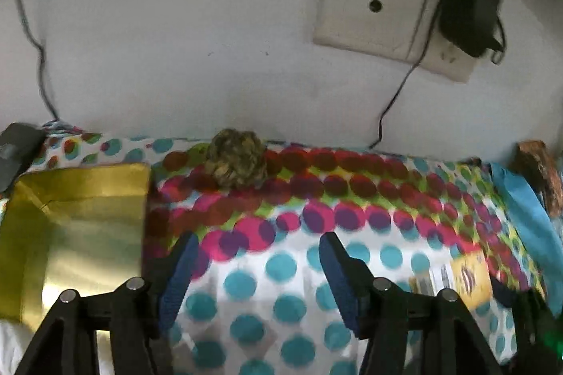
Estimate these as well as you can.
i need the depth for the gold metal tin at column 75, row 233 Roughly 0.173 m.
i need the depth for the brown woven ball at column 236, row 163 Roughly 0.183 m.
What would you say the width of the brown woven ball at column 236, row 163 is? Roughly 0.049 m.
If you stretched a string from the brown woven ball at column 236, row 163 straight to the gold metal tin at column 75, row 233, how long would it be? Roughly 0.164 m.
